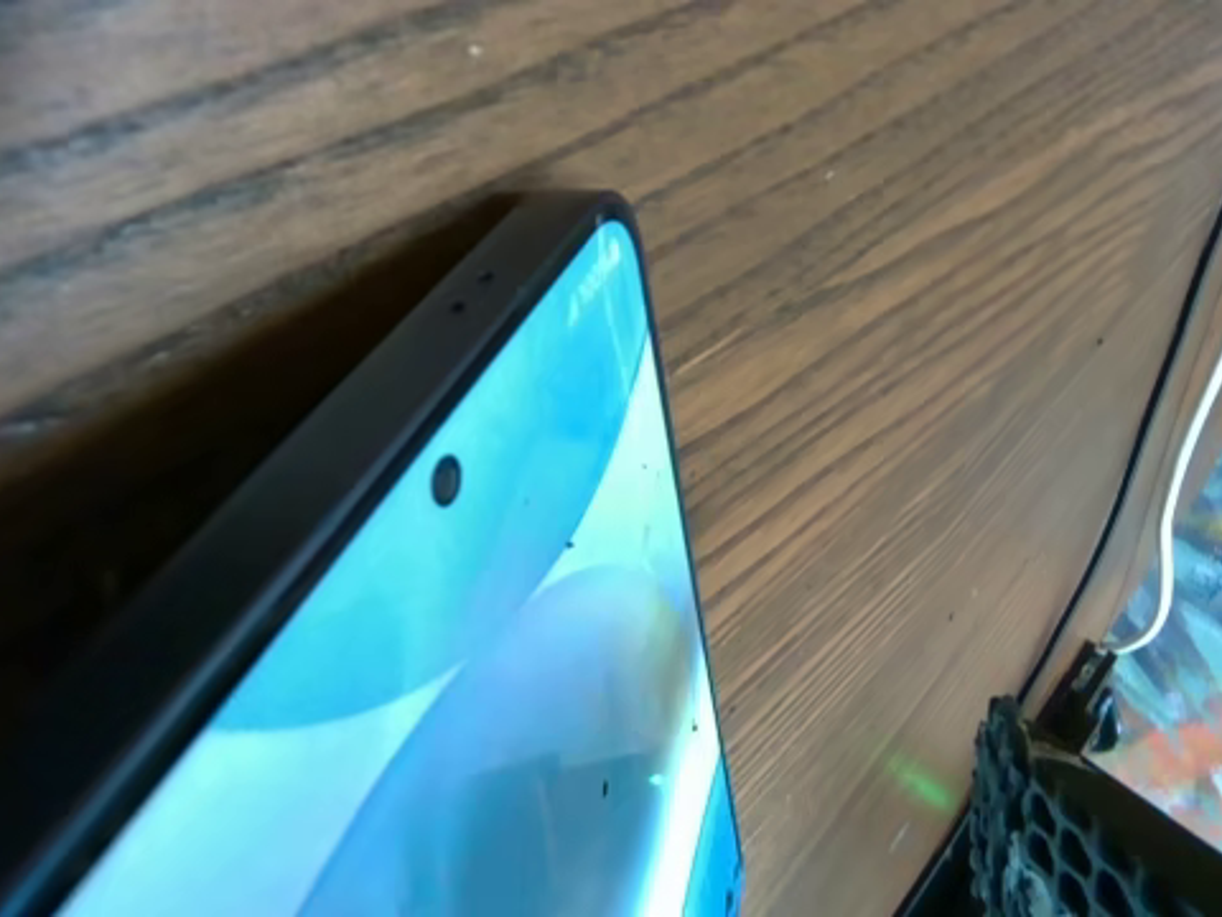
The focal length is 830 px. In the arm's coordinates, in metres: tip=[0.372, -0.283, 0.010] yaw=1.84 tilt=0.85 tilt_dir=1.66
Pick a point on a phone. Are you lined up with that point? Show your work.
Phone: pixel (383, 724)
Spot straight below the gripper: (567, 638)
Gap right in the image ≈ -0.032 m
Gap up in the image ≈ 0.032 m (measured in the arm's xy plane; from this camera angle, the point appears below the landing spot)
Image right, in the arm's axes = (cos(yaw), sin(yaw)) = (cos(1.84), sin(1.84)) = (-0.266, 0.964)
Image up, in the arm's axes = (-sin(yaw), cos(yaw)) = (-0.964, -0.266)
Move = gap right × image right + gap up × image up = -0.032 × (-0.266, 0.964) + 0.032 × (-0.964, -0.266) = (-0.022, -0.039) m
New position = tip + move = (0.372, -0.283) + (-0.022, -0.039) = (0.350, -0.322) m
Distance to move = √((-0.022)² + (-0.039)²) = 0.045 m
Lined up (within 0.02 m)? 0.045 ≥ 0.02, so no
